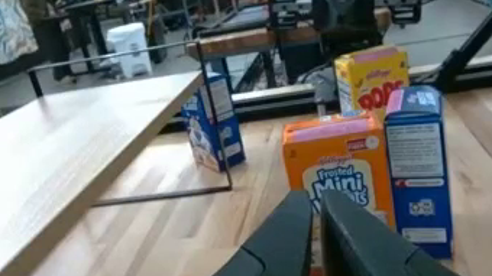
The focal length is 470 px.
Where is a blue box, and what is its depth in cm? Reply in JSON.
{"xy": [413, 124], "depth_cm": 33.5}
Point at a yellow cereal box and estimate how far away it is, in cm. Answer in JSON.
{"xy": [371, 70], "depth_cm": 49.7}
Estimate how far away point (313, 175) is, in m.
0.345
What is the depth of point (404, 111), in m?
0.343
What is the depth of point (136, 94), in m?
0.457
